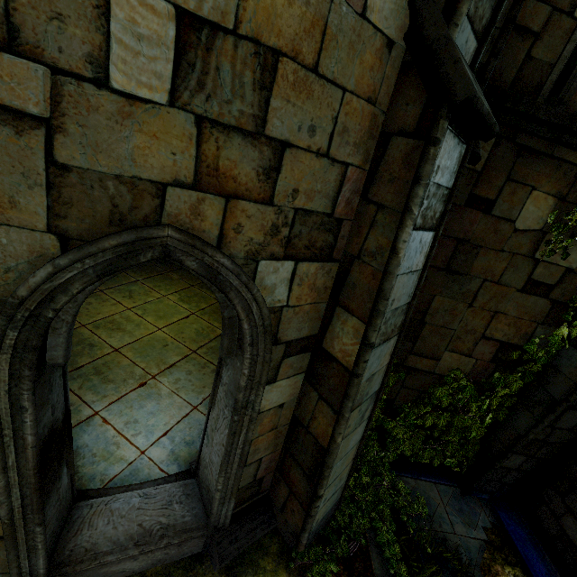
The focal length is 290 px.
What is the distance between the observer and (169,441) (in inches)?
187

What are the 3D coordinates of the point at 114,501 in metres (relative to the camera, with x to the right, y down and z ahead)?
(-2.19, 2.69, 3.64)

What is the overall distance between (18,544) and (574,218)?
7.21m

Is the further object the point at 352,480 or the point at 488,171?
the point at 352,480

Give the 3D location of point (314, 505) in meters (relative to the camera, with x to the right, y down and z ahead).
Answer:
(0.30, 2.54, 3.38)

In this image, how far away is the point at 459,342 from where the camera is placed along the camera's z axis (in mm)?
4688

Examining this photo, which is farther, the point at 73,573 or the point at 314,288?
the point at 73,573

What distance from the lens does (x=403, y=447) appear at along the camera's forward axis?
16.7 feet

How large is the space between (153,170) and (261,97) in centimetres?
79

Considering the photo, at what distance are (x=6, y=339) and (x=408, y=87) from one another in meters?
3.31

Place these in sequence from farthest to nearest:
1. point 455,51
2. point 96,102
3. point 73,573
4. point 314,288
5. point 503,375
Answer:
point 503,375, point 73,573, point 314,288, point 455,51, point 96,102

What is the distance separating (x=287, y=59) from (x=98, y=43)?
3.28 ft

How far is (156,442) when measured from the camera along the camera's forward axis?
15.4 ft

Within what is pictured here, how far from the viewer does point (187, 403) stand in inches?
216

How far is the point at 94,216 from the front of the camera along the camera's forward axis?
1.71 meters

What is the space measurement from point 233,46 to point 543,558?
746cm

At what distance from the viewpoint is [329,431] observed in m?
3.19

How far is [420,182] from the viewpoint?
217cm

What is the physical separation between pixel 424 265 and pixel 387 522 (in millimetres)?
3951

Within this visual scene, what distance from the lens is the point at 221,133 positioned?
1.77 m

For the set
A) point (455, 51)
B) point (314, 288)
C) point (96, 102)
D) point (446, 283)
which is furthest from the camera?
point (446, 283)

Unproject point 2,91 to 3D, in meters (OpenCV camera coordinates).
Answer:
(-1.38, -0.95, 1.39)

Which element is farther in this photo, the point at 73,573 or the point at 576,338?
the point at 576,338
